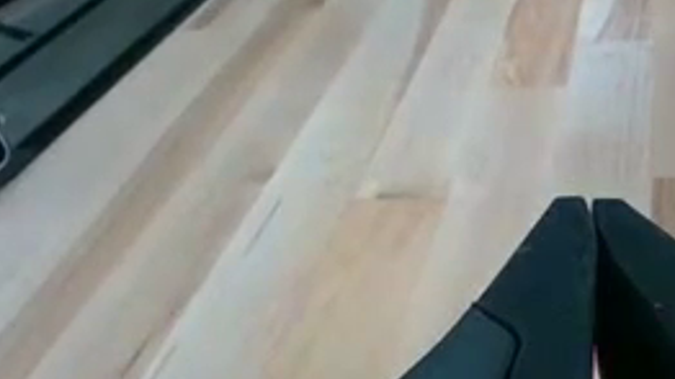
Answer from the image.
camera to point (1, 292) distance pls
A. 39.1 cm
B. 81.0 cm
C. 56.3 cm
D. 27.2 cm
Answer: A
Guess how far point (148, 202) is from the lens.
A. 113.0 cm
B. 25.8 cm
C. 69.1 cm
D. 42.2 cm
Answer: D
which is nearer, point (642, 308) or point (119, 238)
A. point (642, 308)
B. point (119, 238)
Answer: A
